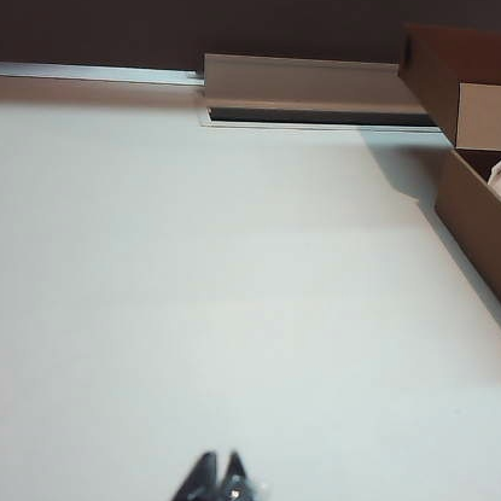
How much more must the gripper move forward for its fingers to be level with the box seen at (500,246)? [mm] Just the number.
303
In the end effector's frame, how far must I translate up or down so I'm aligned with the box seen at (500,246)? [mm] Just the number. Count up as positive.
-117
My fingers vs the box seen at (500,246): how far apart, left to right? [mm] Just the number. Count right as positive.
+177
